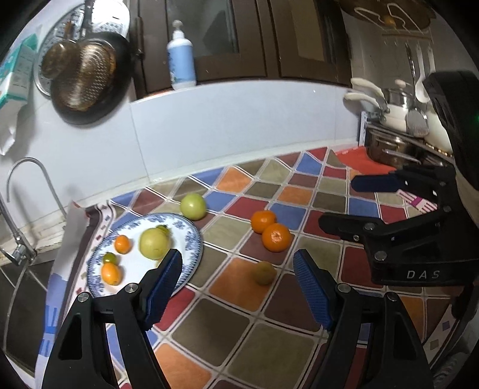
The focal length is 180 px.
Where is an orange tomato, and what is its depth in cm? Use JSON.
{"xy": [277, 238], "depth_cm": 24.1}
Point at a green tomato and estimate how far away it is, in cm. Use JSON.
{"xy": [193, 206], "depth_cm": 32.4}
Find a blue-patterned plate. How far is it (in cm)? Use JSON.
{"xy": [133, 265], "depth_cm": 25.1}
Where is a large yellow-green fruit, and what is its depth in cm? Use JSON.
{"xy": [153, 245], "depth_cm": 24.1}
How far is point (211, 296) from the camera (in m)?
0.205
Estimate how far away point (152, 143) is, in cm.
37.9
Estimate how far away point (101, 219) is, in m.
0.377
